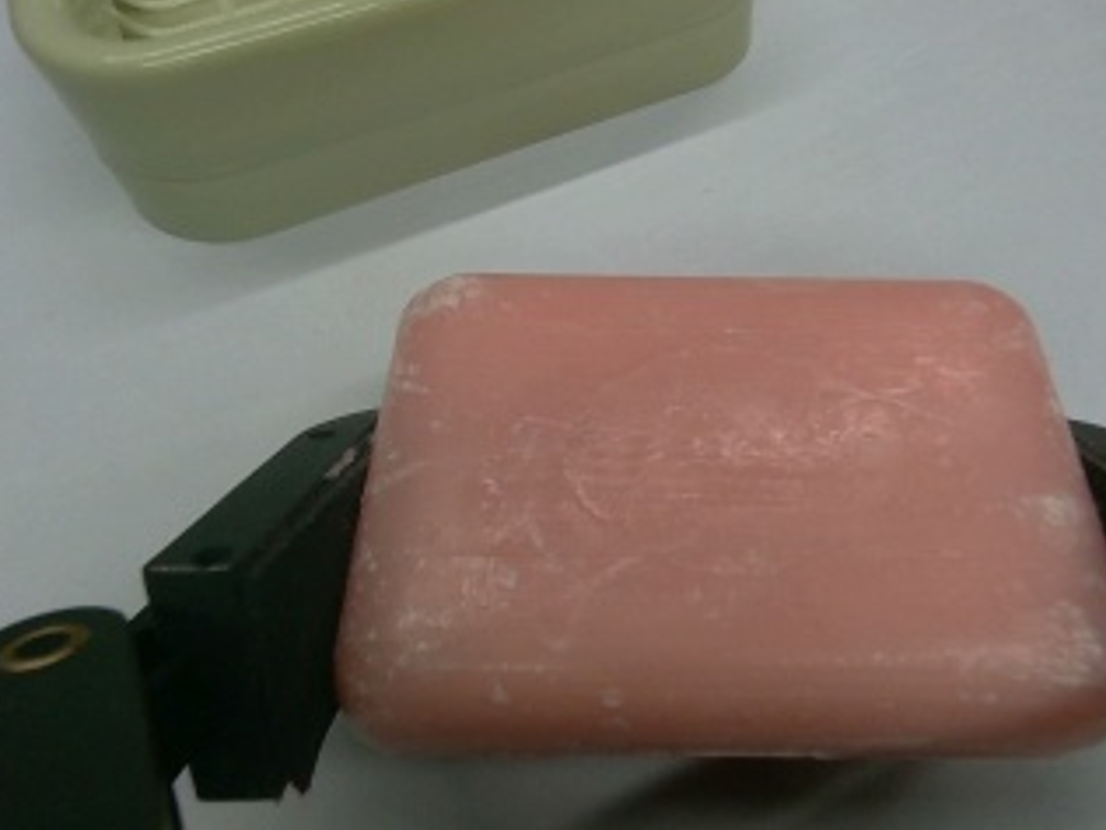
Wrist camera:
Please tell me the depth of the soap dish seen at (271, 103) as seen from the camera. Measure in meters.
approx. 0.114 meters
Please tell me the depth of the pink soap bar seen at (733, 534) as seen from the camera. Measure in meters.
approx. 0.069 meters
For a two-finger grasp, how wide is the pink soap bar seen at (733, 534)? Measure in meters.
approx. 0.047 meters
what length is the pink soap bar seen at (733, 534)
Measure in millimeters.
approx. 69 millimeters
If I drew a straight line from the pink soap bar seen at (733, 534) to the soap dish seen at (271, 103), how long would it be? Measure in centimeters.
approx. 9.7 centimeters
